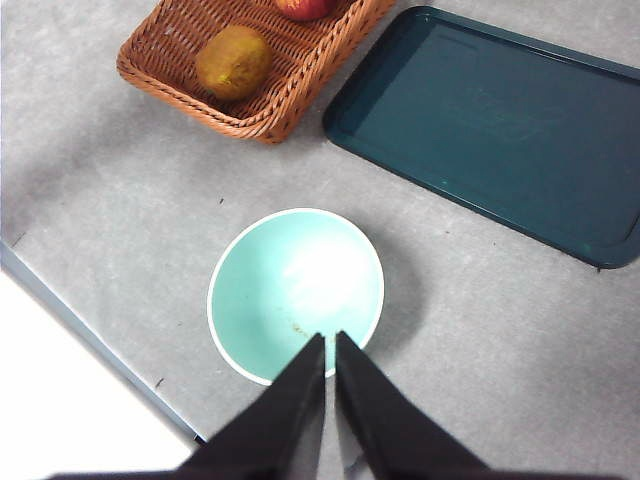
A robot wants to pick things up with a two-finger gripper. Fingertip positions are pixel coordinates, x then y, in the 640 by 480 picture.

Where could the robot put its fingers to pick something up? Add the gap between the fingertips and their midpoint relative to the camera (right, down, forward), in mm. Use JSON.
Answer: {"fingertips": [[290, 202], [303, 275]], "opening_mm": 65, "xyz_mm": [-25, -1, 353]}

